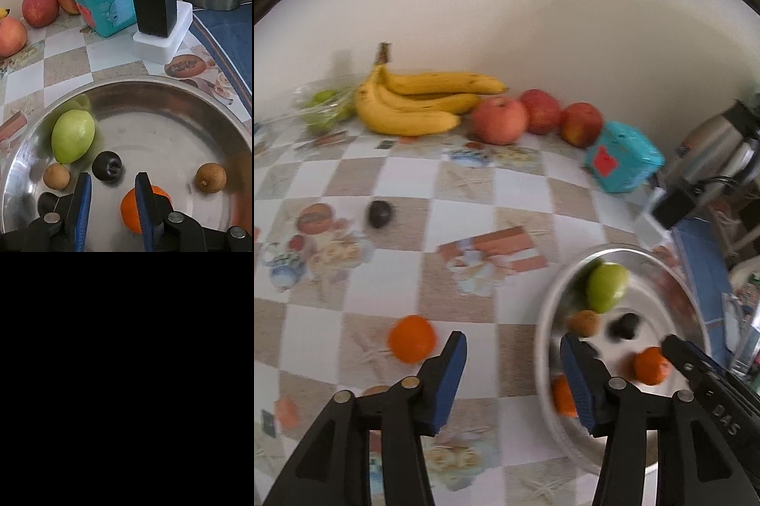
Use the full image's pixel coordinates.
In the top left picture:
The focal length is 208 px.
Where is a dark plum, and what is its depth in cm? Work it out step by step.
Location: (107, 165)
Opposite edges: (103, 182), (112, 151)
Apparent span = √((112 − 103)² + (182 − 151)²) = 32 px
Physical span ≈ 2.8 cm
Distance from the camera = focal length × physical span / apparent span = 208 × 2.8 / 32 = 18.2 cm
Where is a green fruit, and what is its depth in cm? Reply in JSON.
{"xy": [73, 137], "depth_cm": 18.1}
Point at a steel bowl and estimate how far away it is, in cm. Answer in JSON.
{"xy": [180, 85], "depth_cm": 18.1}
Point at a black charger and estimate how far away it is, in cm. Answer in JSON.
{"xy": [154, 4], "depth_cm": 18.3}
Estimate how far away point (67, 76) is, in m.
0.26
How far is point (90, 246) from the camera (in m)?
0.16
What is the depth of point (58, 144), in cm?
18.2
